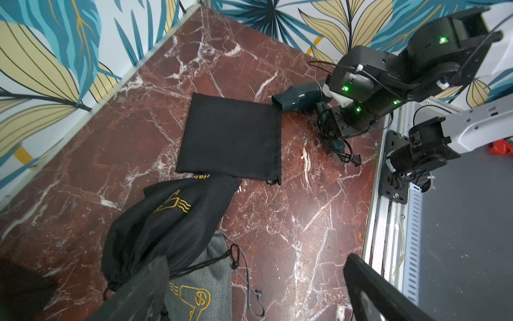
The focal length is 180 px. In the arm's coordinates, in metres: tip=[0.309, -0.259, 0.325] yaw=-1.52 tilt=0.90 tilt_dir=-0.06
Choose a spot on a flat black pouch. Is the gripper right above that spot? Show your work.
Flat black pouch: pixel (230, 139)
Where the gripper would land: (236, 250)
Offset right in the image ≈ -0.026 m
Offset up in the image ≈ 0.243 m
Image right, in the arm's axes = (cos(yaw), sin(yaw)) = (cos(-1.52), sin(-1.52)) = (0.051, -0.999)
Image up, in the arm's axes = (-sin(yaw), cos(yaw)) = (0.999, 0.051)
Move = offset right * image right + offset up * image up = -0.026 * (0.051, -0.999) + 0.243 * (0.999, 0.051) = (0.241, 0.038) m
Target = tip + move = (0.309, -0.259) + (0.241, 0.038) = (0.550, -0.221) m
Length of the move = sqrt(0.241^2 + 0.038^2) = 0.244 m
Lined up (within 0.02 m)? 0.244 >= 0.02, so no
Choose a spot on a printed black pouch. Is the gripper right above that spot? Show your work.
Printed black pouch: pixel (167, 222)
Where the gripper would land: (236, 250)
Offset right in the image ≈ -0.102 m
Offset up in the image ≈ 0.037 m
Image right, in the arm's axes = (cos(yaw), sin(yaw)) = (cos(-1.52), sin(-1.52)) = (0.051, -0.999)
Image up, in the arm's axes = (-sin(yaw), cos(yaw)) = (0.999, 0.051)
Move = offset right * image right + offset up * image up = -0.102 * (0.051, -0.999) + 0.037 * (0.999, 0.051) = (0.032, 0.104) m
Target = tip + move = (0.309, -0.259) + (0.032, 0.104) = (0.341, -0.155) m
Length of the move = sqrt(0.032^2 + 0.104^2) = 0.109 m
Lined up (within 0.02 m)? 0.109 >= 0.02, so no
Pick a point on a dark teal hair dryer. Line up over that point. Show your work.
Dark teal hair dryer: pixel (298, 97)
Where the gripper would land: (236, 250)
Offset right in the image ≈ 0.147 m
Offset up in the image ≈ 0.341 m
Image right, in the arm's axes = (cos(yaw), sin(yaw)) = (cos(-1.52), sin(-1.52)) = (0.051, -0.999)
Image up, in the arm's axes = (-sin(yaw), cos(yaw)) = (0.999, 0.051)
Move = offset right * image right + offset up * image up = 0.147 * (0.051, -0.999) + 0.341 * (0.999, 0.051) = (0.348, -0.129) m
Target = tip + move = (0.309, -0.259) + (0.348, -0.129) = (0.657, -0.388) m
Length of the move = sqrt(0.348^2 + (-0.129)^2) = 0.371 m
Lined up before the move (within 0.02 m)? 0.371 >= 0.02, so no
